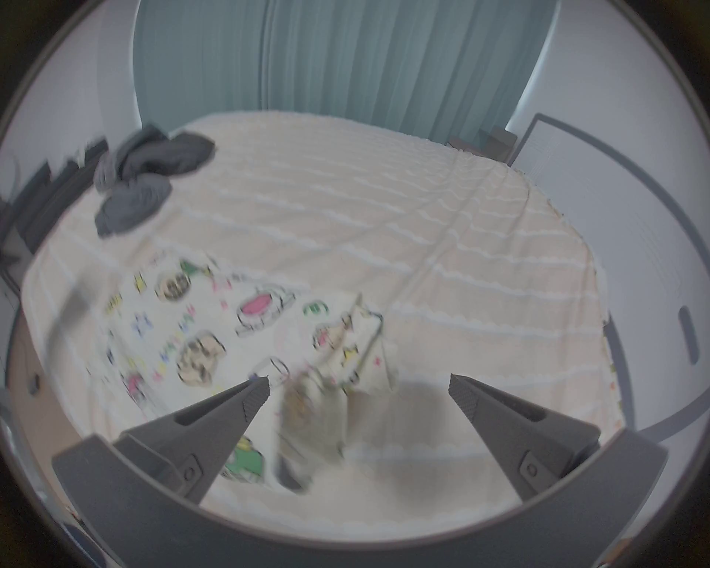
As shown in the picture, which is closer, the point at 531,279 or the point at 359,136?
the point at 531,279

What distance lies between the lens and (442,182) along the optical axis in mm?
493

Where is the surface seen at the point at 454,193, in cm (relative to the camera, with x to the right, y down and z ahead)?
(26.3, -24.0, 44.2)

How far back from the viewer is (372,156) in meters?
0.531

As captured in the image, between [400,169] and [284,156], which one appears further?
[400,169]

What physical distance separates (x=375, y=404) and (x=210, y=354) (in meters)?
0.160

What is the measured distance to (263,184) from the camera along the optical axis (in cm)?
34.6

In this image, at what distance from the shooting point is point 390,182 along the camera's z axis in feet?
1.407

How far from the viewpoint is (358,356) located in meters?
0.158

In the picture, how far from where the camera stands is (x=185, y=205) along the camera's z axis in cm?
28.2

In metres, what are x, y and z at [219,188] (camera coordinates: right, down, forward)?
(-0.283, -0.200, 0.323)

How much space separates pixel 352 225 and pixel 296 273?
131 mm

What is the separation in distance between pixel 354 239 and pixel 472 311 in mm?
204

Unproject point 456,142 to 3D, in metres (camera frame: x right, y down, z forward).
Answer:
(0.730, -1.020, 1.081)

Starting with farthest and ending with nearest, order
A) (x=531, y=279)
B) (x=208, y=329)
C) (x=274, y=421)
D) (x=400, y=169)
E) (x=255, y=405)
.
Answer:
(x=400, y=169) → (x=531, y=279) → (x=208, y=329) → (x=274, y=421) → (x=255, y=405)

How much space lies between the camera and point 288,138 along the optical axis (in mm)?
547

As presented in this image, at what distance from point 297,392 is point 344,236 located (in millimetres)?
223

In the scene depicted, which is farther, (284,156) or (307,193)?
(284,156)

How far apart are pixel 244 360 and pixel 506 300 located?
369 millimetres

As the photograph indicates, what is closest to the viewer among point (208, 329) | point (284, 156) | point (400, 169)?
point (208, 329)

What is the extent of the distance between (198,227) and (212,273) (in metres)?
0.121

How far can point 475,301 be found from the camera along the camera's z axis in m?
0.259

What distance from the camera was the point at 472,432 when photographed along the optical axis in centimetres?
15.6
